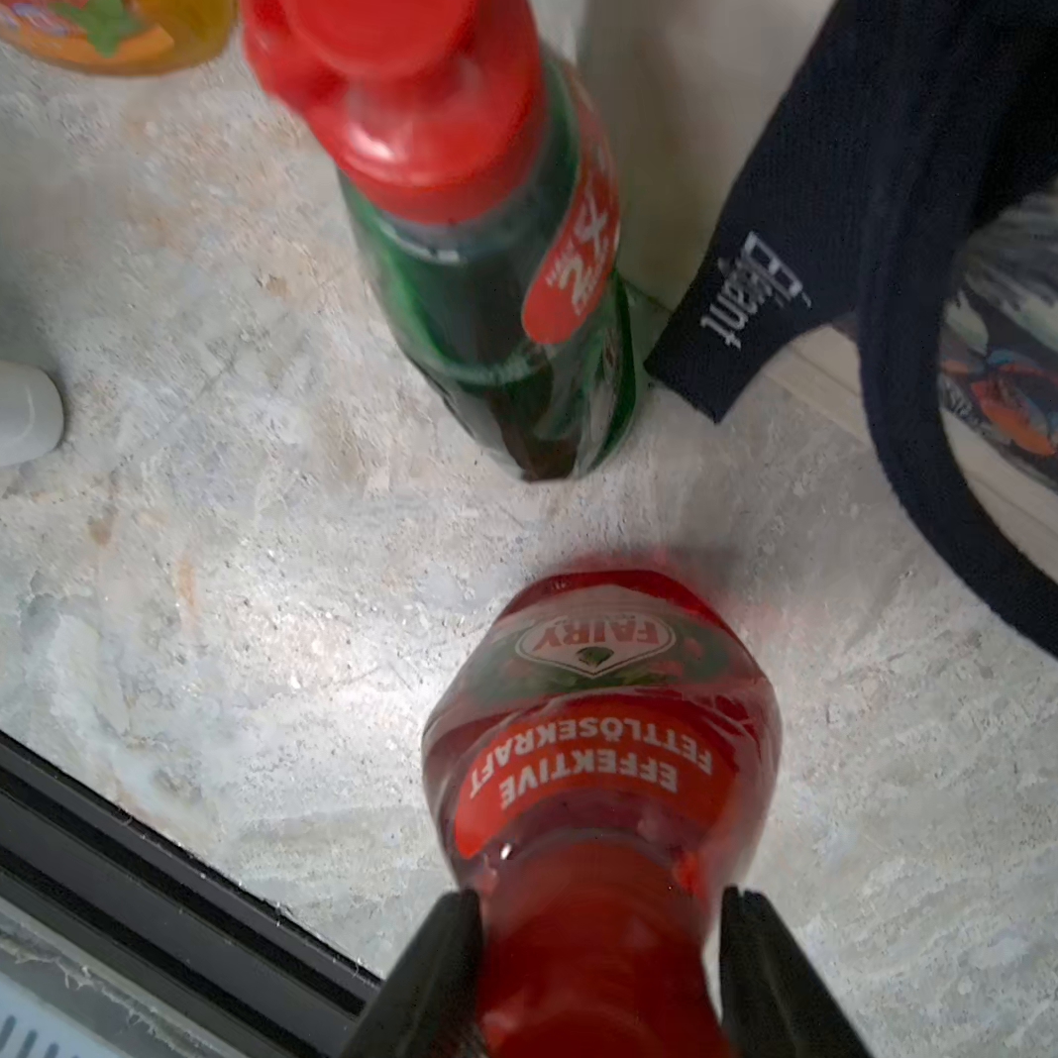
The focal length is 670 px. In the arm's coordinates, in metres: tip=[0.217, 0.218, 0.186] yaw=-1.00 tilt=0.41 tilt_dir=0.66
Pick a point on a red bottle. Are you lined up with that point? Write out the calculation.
Red bottle: at (600, 728)
Where the gripper would land: (592, 932)
Offset right in the image ≈ 0.000 m
Offset up in the image ≈ 0.021 m
Image right, in the arm's axes = (cos(yaw), sin(yaw)) = (cos(-1.00), sin(-1.00)) = (0.540, -0.841)
Image up, in the arm's axes = (-sin(yaw), cos(yaw)) = (0.841, 0.540)
Move = offset right × image right + offset up × image up = 0.000 × (0.540, -0.841) + 0.021 × (0.841, 0.540) = (0.018, 0.011) m
Goal = tip + move = (0.217, 0.218) + (0.018, 0.011) = (0.235, 0.229) m
Distance to move = √(0.018² + 0.011²) = 0.021 m
Lined up (within 0.02 m)? 0.021 ≥ 0.02, so no
